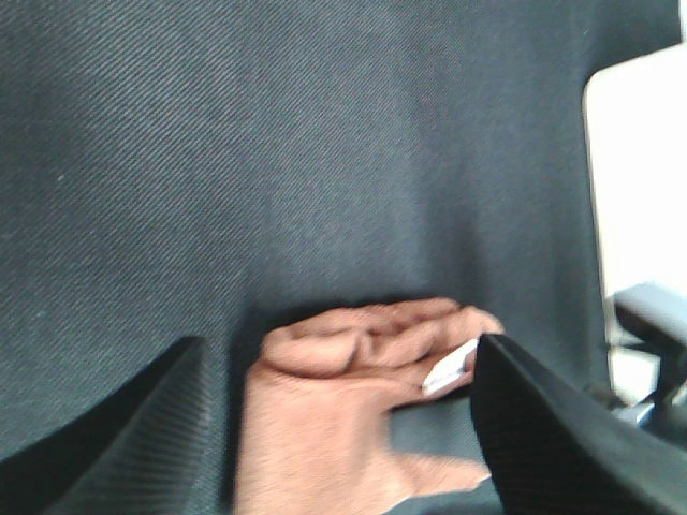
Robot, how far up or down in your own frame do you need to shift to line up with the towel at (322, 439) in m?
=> down: 0.083 m
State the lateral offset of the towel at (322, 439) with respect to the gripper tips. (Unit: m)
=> left: 0.007 m
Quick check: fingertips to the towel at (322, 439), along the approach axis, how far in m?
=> 0.072 m
